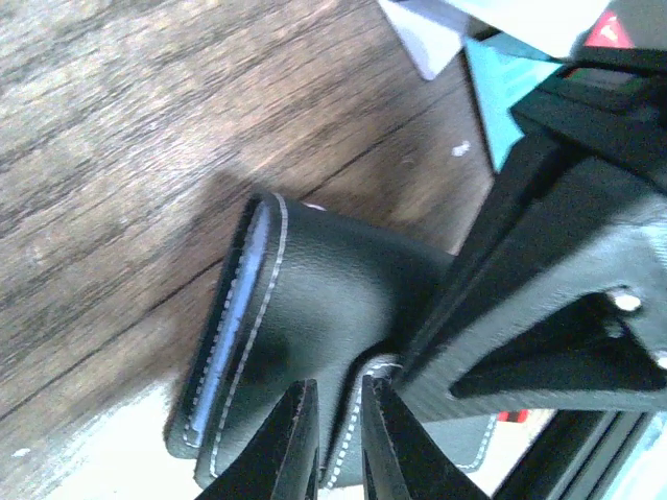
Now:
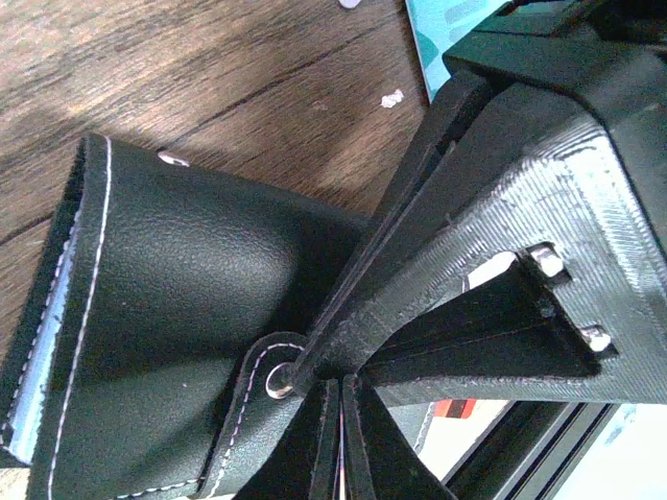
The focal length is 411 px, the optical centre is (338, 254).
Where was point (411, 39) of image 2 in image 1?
[475, 99]
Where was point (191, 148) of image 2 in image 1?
[317, 200]
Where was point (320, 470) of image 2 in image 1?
on the gripper
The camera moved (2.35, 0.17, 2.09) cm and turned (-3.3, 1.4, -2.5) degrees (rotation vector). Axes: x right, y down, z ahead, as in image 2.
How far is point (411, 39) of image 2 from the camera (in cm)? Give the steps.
In image 1: (475, 99)
Lens distortion: small
With the camera's turn undone = (475, 99) rotated by (3.3, -1.4, 2.5) degrees = (474, 79)
Parallax in x = 474 - 411 = 63 px
Pixels from centre = 474 - 338 = 136 px
Depth = (focal length * move right - pixels from centre * move ahead) / parallax = (411 * 2.35 - 136 * 2.09) / 63 = (965.85 - 284.24) / 63 = 681.61 / 63 = 10.8 cm
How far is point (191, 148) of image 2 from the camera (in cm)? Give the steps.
In image 1: (317, 200)
Lens distortion: small
With the camera's turn undone = (317, 200) rotated by (3.3, -1.4, 2.5) degrees = (310, 175)
Parallax in x = 310 - 191 = 119 px
Pixels from centre = 310 - 338 = -28 px
Depth = (focal length * move right - pixels from centre * move ahead) / parallax = (411 * 2.35 - (-28) * 2.09) / 119 = (965.85 - (-58.52)) / 119 = 1024.37 / 119 = 8.6 cm
